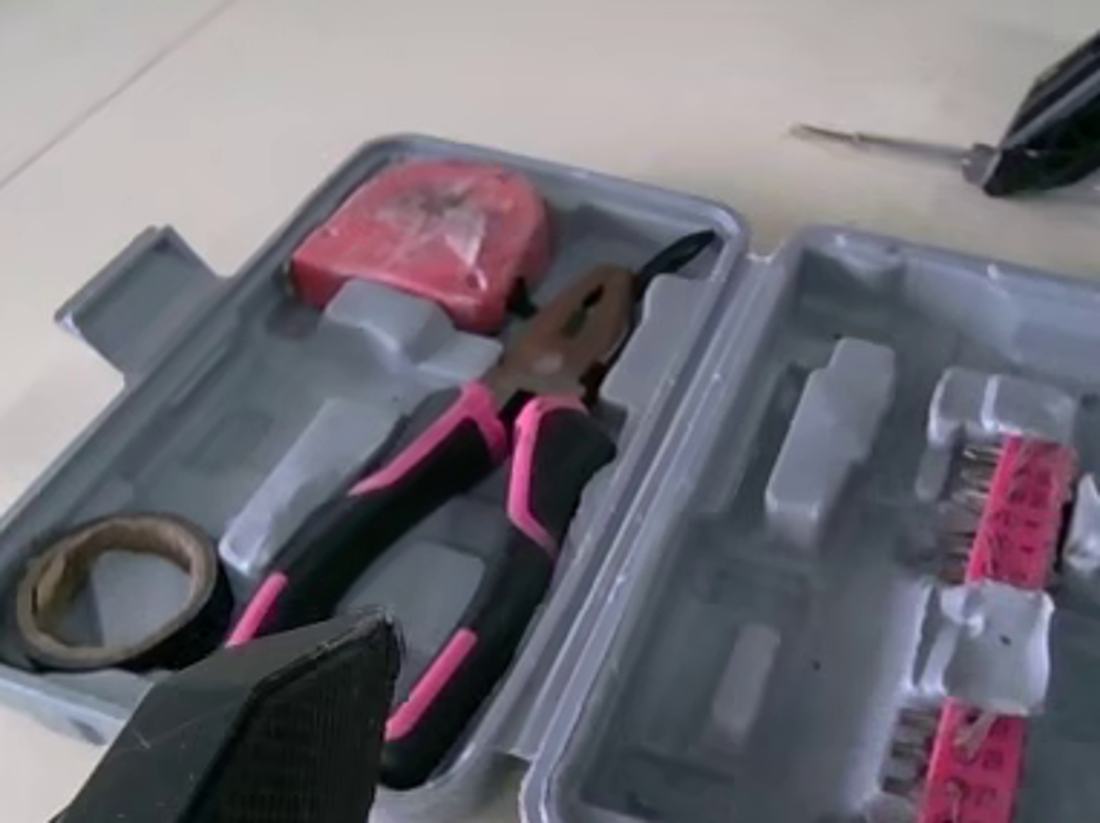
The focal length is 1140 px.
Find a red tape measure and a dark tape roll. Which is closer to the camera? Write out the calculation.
Red tape measure: pixel (433, 240), depth ~ 30.2 cm
Dark tape roll: pixel (119, 585), depth ~ 24.3 cm
Depths: 24.3 < 30.2
Closer: dark tape roll
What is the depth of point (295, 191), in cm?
35.2
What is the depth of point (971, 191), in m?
0.367
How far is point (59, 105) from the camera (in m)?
0.380
